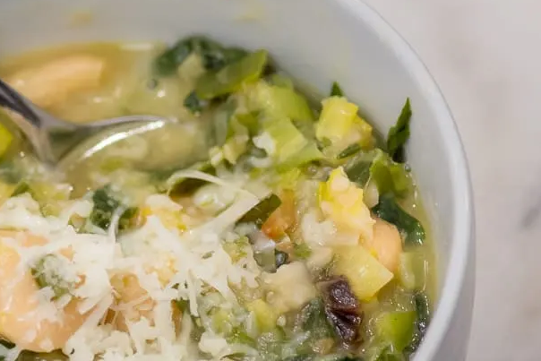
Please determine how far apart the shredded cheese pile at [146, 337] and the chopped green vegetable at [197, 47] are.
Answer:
6.6 cm
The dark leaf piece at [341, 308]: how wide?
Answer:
0.5 cm
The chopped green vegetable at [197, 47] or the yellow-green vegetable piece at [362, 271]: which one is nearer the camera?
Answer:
the yellow-green vegetable piece
